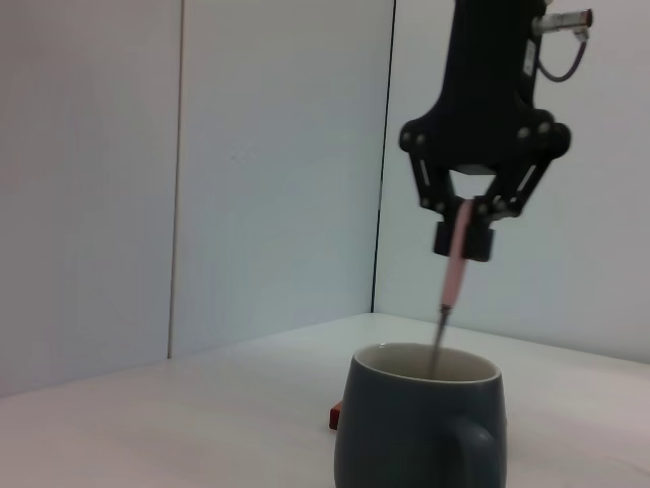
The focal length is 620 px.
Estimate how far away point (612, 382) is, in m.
0.647
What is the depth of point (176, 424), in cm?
46.1
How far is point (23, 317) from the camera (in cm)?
50.2
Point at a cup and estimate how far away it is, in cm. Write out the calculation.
Pixel: (413, 431)
Opposite edges: (340, 415), (504, 415)
Apparent size = 504 - 340 = 164 px
True size ≈ 8.3 cm
Distance from the camera = focal length · true size / apparent size = 620 · 8.3 / 164 = 31.4 cm
